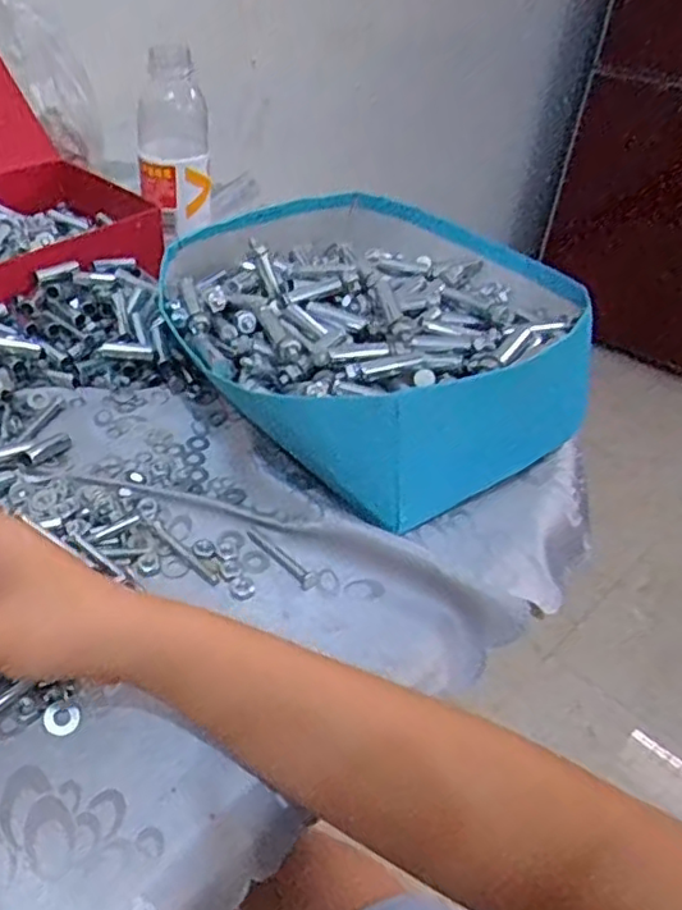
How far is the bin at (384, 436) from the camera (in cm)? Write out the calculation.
Edge pixels: (161, 311), (592, 311)
Actual size ≈ 32.1 cm
Size in the image = 592 − 161 = 431 px
Focal length ≈ 740 px
Depth = focal length × actual size / size in the image = 740 × 32.1 / 431 = 55.1 cm
